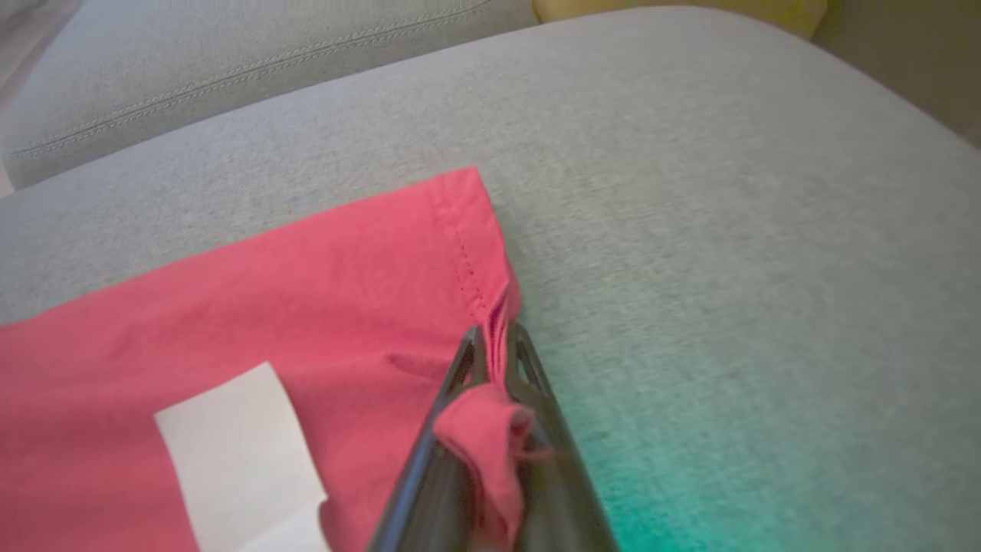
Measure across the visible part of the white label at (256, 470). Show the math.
Actual size ~ 3.5 cm
Edge pixels: (183, 496), (309, 452)
Size in the image = sqrt((309 - 183)**2 + (496 - 452)**2) = 133 px
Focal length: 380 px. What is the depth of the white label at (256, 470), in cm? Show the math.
Depth = focal length * actual size / size in the image = 380 * 3.5 / 133 = 10.0 cm
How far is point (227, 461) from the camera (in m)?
0.096
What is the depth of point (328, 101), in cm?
20.6
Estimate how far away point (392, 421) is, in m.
0.099
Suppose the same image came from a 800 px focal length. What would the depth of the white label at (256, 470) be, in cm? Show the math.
Depth = focal length * actual size / size in the image = 800 * 3.5 / 133 = 21.1 cm
